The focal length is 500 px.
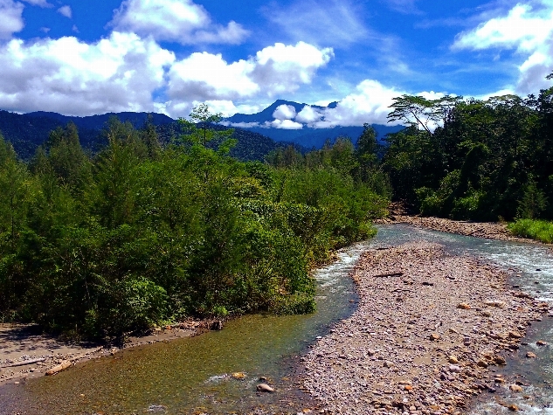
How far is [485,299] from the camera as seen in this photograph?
15401mm

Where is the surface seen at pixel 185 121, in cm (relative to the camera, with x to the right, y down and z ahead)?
(-394, -376, 2267)

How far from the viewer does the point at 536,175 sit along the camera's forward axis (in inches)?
1555

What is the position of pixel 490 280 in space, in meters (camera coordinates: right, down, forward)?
(8.16, 2.80, 18.34)

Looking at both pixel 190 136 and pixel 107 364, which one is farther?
pixel 190 136

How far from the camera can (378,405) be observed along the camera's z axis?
8568mm

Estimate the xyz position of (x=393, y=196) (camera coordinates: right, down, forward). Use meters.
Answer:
(13.74, -1.32, 57.66)

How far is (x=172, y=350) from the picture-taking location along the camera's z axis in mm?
12053

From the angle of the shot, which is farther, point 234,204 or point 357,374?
point 234,204

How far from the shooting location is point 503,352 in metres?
11.0

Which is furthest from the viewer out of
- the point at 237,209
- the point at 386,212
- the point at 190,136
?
the point at 386,212

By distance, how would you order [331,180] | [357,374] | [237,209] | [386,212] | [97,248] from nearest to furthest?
[357,374] < [97,248] < [237,209] < [331,180] < [386,212]

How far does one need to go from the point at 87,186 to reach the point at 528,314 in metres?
13.4

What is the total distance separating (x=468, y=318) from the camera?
13373 mm

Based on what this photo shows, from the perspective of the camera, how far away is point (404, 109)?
60.5 meters

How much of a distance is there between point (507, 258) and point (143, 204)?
17630 mm

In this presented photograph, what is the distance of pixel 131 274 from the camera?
12992 millimetres

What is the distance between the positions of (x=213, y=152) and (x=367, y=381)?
13.7 meters

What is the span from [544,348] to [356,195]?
77.4 ft

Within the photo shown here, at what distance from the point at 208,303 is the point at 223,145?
953cm

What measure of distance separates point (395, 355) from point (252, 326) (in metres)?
4.41

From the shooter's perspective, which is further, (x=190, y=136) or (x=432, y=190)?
(x=432, y=190)

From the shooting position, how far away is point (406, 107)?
197 ft
